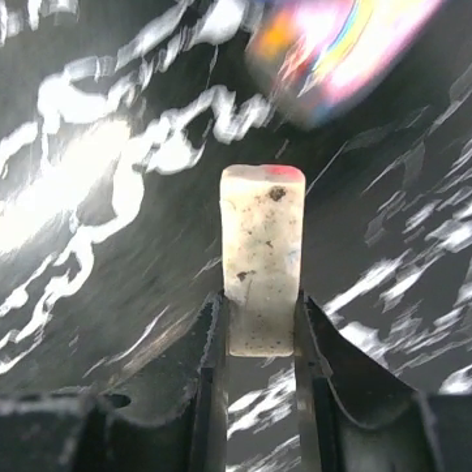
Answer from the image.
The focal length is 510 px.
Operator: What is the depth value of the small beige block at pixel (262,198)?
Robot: about 4.7 inches
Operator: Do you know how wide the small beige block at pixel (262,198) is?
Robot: about 0.8 inches
